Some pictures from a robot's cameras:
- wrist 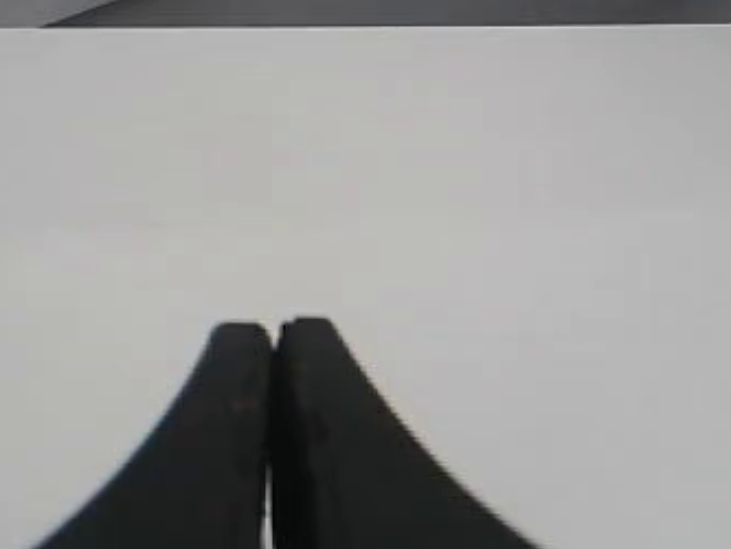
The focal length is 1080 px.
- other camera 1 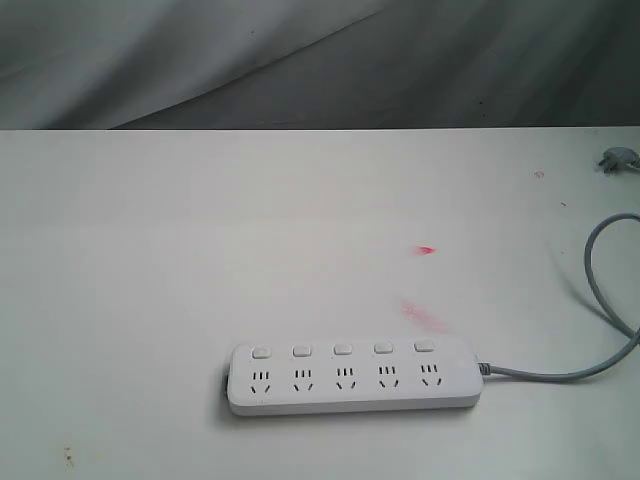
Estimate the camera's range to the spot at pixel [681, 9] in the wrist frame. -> 1.072 meters
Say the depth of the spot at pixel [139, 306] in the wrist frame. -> 0.449 meters
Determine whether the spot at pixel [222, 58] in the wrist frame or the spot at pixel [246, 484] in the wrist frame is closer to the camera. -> the spot at pixel [246, 484] in the wrist frame
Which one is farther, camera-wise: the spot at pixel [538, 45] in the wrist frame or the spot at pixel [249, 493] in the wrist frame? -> the spot at pixel [538, 45] in the wrist frame
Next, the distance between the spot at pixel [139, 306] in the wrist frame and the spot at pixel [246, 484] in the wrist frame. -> 0.374 meters
